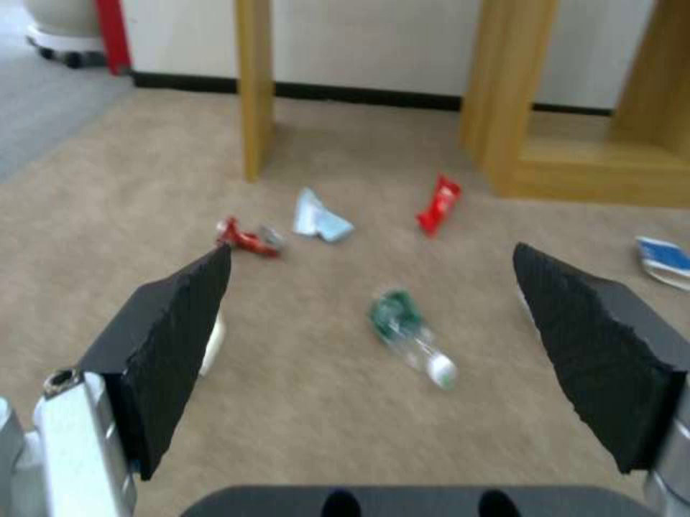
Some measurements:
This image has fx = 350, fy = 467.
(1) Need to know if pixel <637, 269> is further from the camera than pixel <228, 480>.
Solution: Yes.
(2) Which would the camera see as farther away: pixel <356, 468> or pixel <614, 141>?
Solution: Pixel <614, 141> lies farther out.
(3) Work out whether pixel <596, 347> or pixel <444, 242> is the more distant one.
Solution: Pixel <444, 242> is the more distant one.
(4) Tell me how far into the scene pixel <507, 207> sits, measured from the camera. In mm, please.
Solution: 898mm, roughly.
